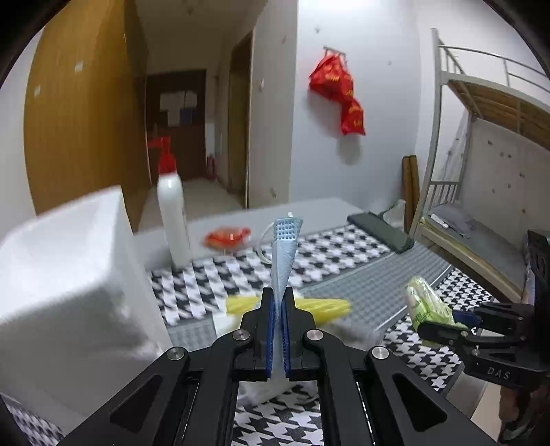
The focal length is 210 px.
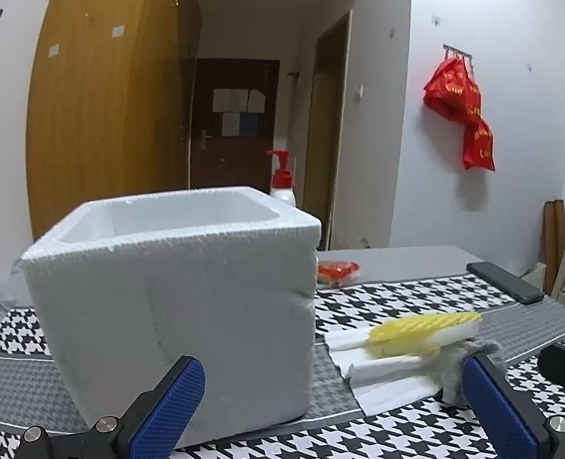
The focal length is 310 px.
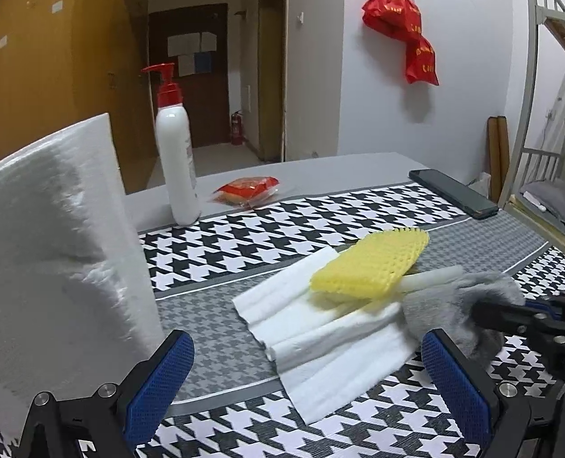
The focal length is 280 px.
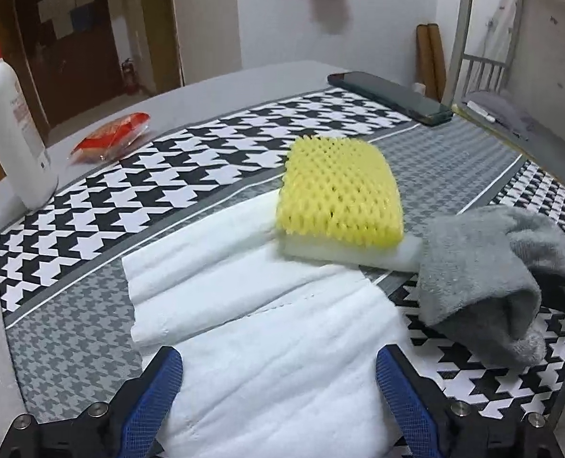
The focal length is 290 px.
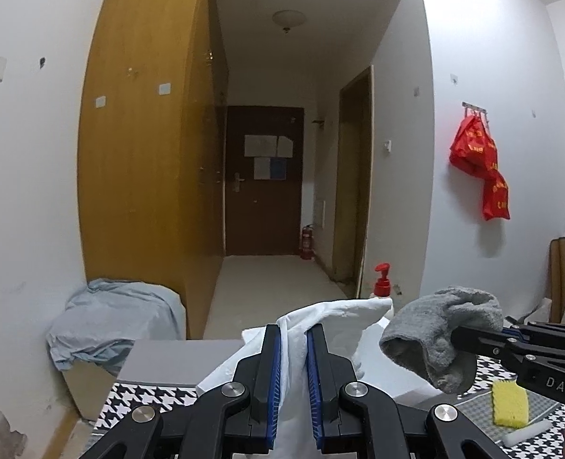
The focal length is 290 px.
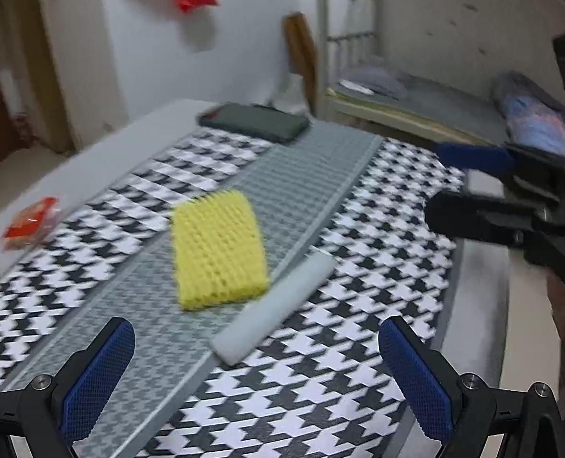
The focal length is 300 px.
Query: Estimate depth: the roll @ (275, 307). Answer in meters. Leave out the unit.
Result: 0.19
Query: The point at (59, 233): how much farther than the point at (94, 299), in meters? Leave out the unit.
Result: 0.05
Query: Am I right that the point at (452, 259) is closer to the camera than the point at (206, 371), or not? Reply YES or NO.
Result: NO
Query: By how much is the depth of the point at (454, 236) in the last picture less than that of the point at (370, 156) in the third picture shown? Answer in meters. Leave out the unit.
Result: 0.45
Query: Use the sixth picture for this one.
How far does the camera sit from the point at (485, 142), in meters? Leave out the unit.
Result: 1.03
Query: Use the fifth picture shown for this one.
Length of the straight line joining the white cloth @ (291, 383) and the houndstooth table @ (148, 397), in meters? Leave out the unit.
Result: 0.40
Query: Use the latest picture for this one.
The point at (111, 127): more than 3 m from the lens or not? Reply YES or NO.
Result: NO
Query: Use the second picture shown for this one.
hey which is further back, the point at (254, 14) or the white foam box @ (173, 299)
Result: point at (254, 14)
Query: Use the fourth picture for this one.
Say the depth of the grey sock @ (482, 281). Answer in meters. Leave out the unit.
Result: 0.09
